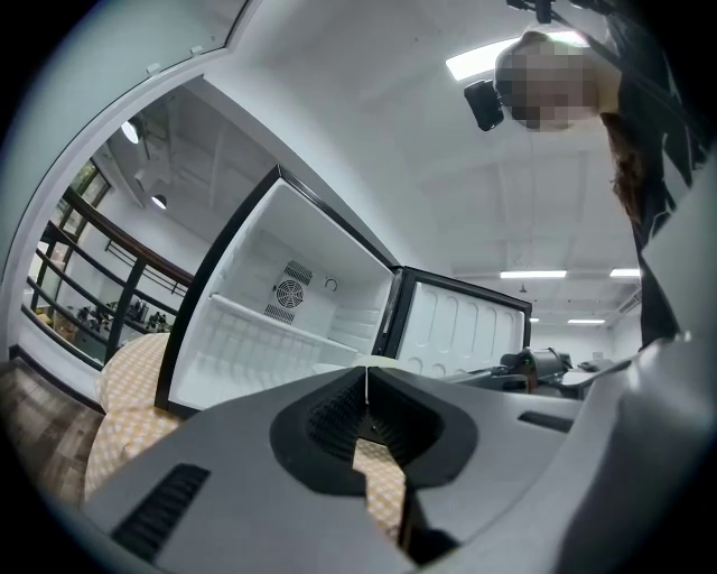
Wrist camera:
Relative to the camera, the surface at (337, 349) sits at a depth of 0.487 m.
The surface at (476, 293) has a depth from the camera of 0.415 m.
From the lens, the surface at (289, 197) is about 0.298 m away.
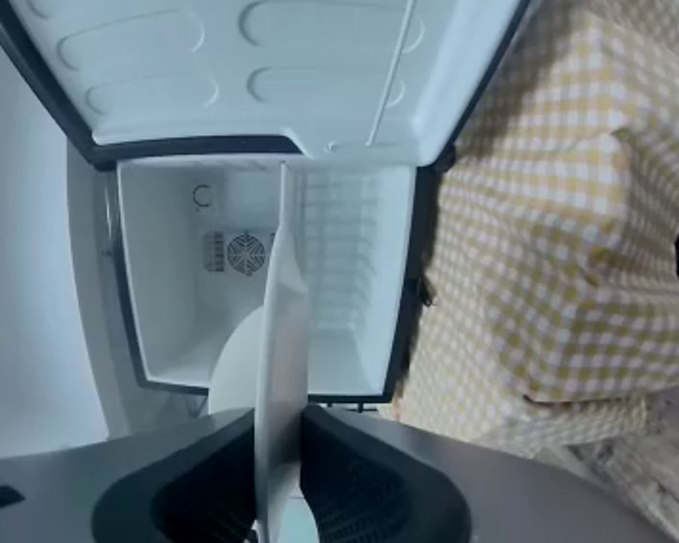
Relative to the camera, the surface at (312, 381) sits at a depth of 0.483 m.
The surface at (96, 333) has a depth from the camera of 1.309 m.
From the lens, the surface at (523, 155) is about 0.243 m away.
